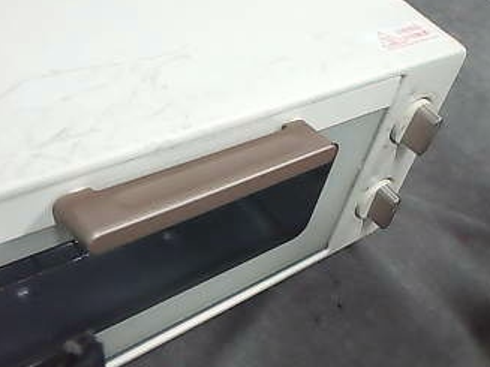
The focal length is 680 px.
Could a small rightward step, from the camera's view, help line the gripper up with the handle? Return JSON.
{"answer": "no"}
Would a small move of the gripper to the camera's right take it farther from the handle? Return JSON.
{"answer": "yes"}
